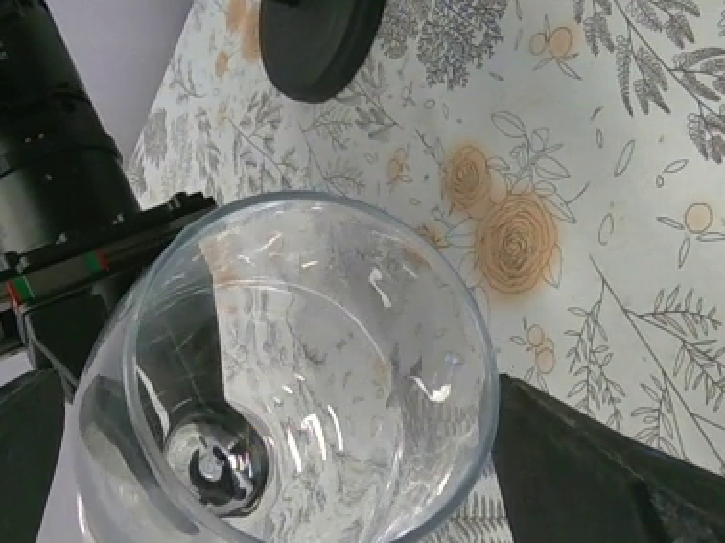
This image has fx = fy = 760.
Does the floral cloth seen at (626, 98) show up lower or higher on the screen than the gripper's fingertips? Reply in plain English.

The floral cloth seen at (626, 98) is higher in the image.

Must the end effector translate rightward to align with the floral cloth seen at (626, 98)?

yes

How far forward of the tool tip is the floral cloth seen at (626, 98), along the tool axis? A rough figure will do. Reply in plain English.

Along the gripper's pointing direction, the floral cloth seen at (626, 98) lies ahead of the fingertips by 13 cm.

